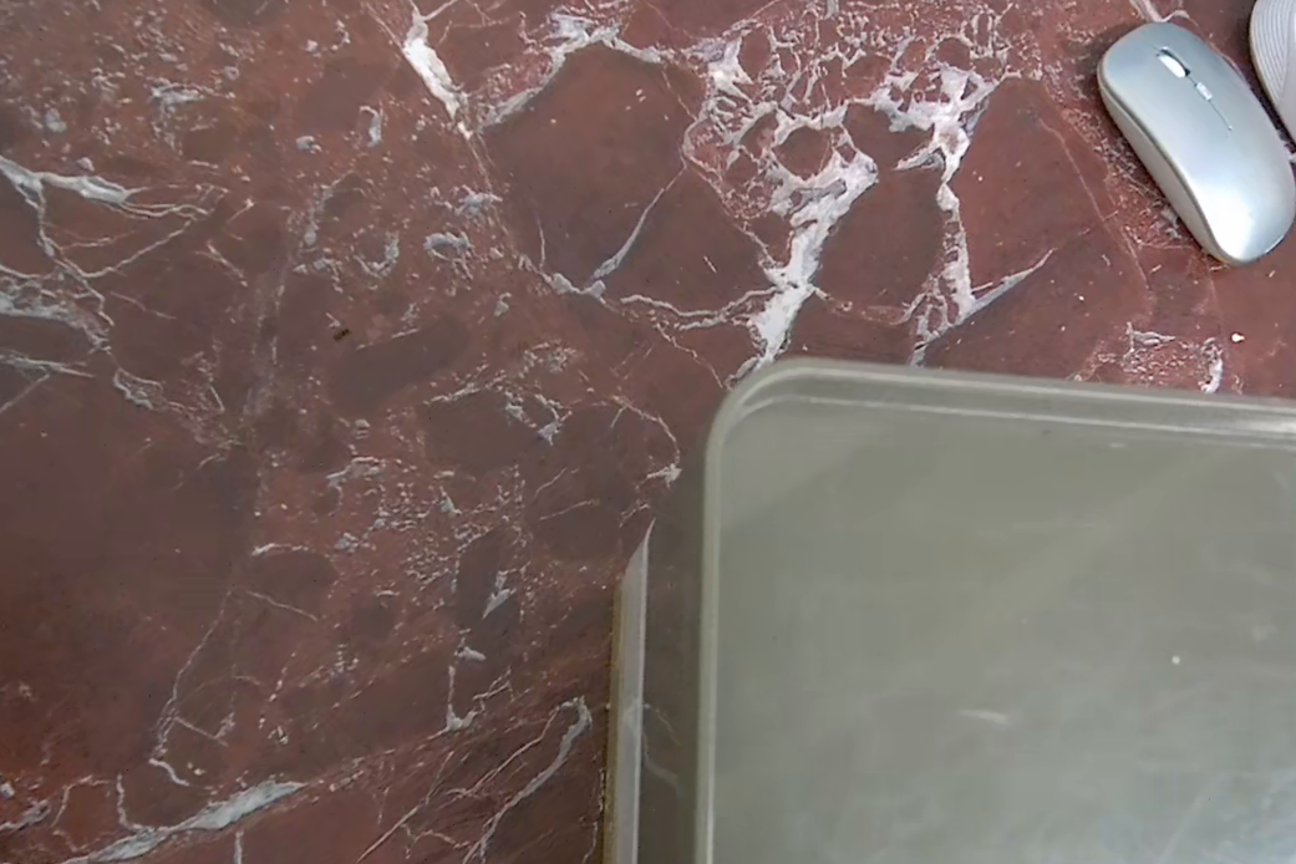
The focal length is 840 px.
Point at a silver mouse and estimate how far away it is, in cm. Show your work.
Location: (1189, 113)
Endpoints: (1132, 30), (1276, 245)
Apparent size = √((1276 − 1132)² + (245 − 30)²) = 259 px
True size ≈ 11.1 cm
Depth = focal length × true size ÷ apparent size = 840 × 11.1 ÷ 259 = 36.0 cm
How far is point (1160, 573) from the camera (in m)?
0.142
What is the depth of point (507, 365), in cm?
32.1
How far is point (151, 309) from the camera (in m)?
0.301
